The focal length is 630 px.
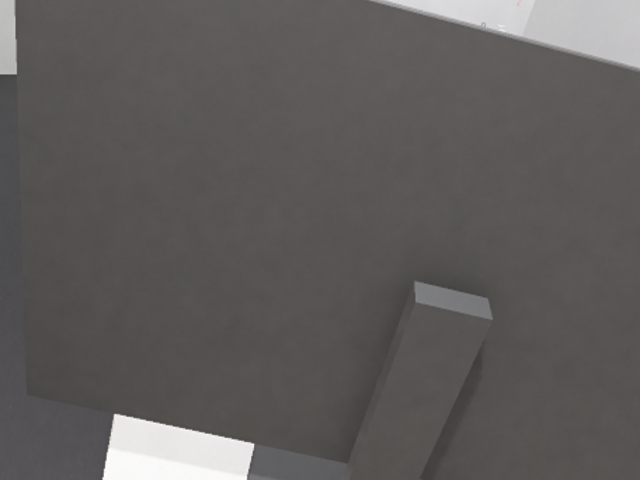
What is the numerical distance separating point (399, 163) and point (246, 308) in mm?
163

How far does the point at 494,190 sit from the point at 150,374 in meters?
0.31

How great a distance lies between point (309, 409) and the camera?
0.52m

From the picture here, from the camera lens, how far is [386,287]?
45.3cm

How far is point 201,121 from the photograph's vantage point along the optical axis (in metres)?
0.40

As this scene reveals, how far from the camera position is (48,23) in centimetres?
37.7

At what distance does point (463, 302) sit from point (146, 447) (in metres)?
0.36

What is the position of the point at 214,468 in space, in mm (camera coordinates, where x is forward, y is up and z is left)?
(612, -220, 102)

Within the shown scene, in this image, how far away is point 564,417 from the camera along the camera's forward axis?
0.50 m

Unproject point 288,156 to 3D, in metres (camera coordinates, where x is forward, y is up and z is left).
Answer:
(0.407, 0.054, 0.020)

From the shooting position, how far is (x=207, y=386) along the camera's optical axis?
1.707 feet

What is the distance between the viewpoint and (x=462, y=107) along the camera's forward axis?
0.38 meters

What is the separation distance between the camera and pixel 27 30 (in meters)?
0.38

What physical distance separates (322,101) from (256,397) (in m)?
0.26

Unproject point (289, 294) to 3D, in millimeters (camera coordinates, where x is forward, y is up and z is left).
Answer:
(464, -40, 22)

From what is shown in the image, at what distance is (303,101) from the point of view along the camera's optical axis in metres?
0.39
